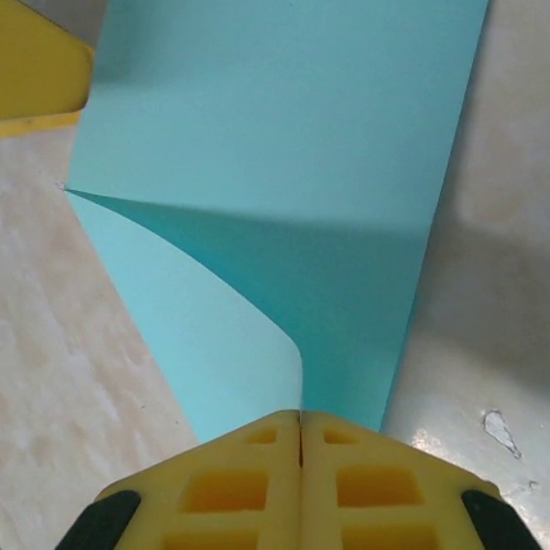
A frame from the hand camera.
* **left-right and up-down from the gripper axis to the paper at column 271, row 117:** left by 0.7 centimeters / up by 4.4 centimeters
* **the paper at column 271, row 117 forward separation from the fingertips along the gripper's pointing direction:** 7.5 centimeters
